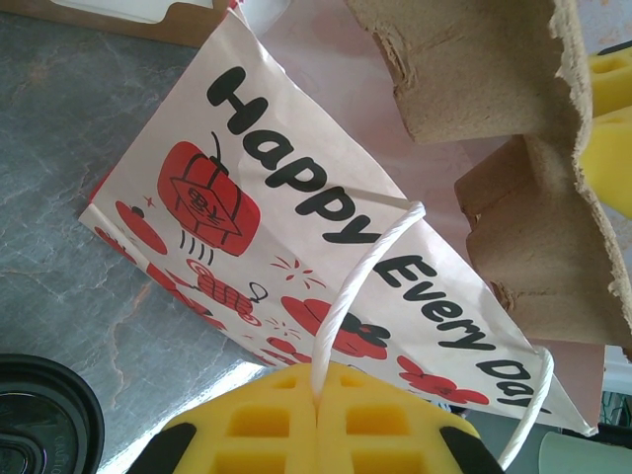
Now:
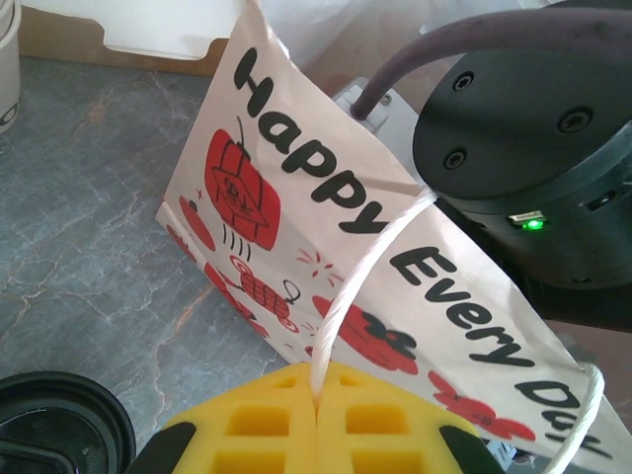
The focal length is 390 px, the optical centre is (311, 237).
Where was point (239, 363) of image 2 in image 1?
[199, 340]
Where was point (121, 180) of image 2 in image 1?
[71, 150]
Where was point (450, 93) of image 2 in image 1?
moved
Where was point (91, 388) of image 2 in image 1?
[55, 370]
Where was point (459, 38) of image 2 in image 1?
moved
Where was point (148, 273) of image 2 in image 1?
[103, 249]
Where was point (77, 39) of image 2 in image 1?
out of view
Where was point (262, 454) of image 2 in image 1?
on the gripper
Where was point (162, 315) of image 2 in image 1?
[119, 293]
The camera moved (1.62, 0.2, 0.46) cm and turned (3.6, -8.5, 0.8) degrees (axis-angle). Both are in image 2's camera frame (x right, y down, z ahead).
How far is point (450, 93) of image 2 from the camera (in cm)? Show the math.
In image 1: it moved, so can't triangulate
Depth ≈ 11.1 cm
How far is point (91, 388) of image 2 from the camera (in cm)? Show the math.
In image 1: (55, 370)
Lens distortion: small
With the camera's turn undone = (55, 370) rotated by (-3.6, 8.5, -0.8) degrees = (128, 389)
Disparity in x = 128 - 91 = 37 px
Pixels from centre = 128 - 311 = -183 px
Depth = (focal length * move right - pixels from centre * move ahead) / disparity = (390 * 1.62 - (-183) * 0.46) / 37 = (631.8 - (-84.18)) / 37 = 715.98 / 37 = 19.4 cm
